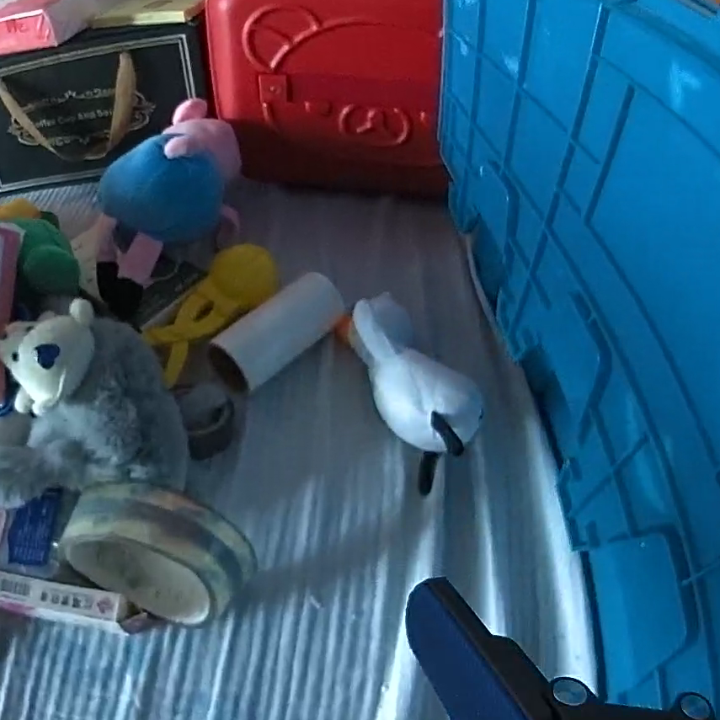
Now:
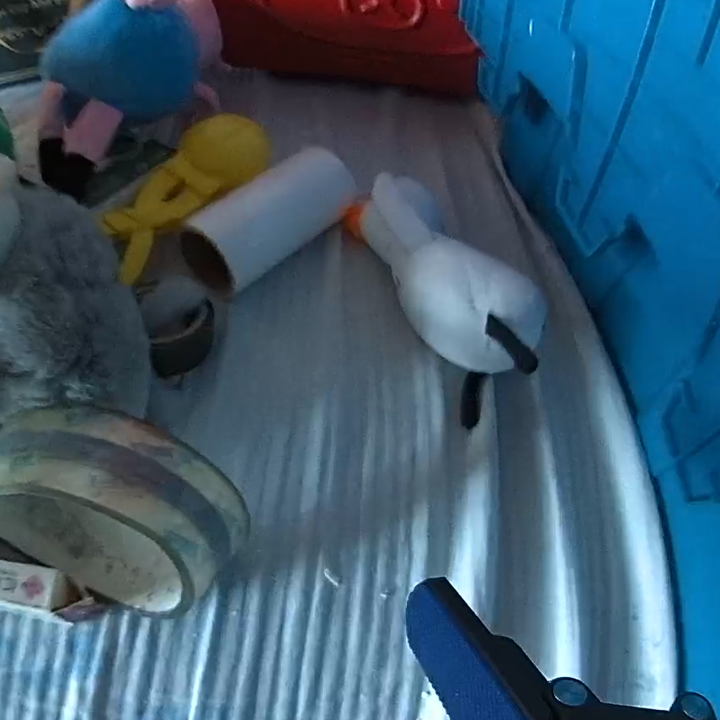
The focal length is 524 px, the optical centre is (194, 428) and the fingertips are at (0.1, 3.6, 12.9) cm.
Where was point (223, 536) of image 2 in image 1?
[237, 572]
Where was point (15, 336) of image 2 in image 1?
[95, 433]
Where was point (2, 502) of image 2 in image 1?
[81, 546]
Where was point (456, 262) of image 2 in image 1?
[410, 372]
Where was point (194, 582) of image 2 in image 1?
[217, 603]
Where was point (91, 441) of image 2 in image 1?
[148, 506]
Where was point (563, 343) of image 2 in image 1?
[509, 423]
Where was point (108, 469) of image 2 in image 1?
[161, 525]
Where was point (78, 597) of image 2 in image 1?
[136, 613]
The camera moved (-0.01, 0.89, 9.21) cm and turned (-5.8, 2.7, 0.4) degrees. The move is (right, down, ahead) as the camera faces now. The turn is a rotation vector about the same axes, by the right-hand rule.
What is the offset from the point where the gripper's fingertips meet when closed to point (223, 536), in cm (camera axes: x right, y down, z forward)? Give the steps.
In image 1: (237, 572)
Lens distortion: too large to triangulate
Estimated depth ≈ 18.0 cm
Right of the camera = (x - centre x) × depth / focal length = (223 - 194) × 18.0 / 524 = 1.0 cm
Down from the camera = (y - centre y) × depth / focal length = (536 - 428) × 18.0 / 524 = 3.7 cm
Offset = (right, down, depth) - fingertips = (1.0, 3.7, 18.0) - (0.1, 3.6, 12.9) = (0.9, 0.1, 5.1) cm
Between the fingers? no
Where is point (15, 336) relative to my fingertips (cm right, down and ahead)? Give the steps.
In image 1: (95, 433)
Lens distortion: too large to triangulate
Estimated depth ≈ 18.6 cm
Right of the camera ≈ -6.7 cm
Down from the camera ≈ -3.5 cm
Offset = (right, down, depth) - fingertips = (-6.7, -3.5, 18.6) - (0.1, 3.6, 12.9) = (-6.8, -7.1, 5.7) cm
Between the fingers? no
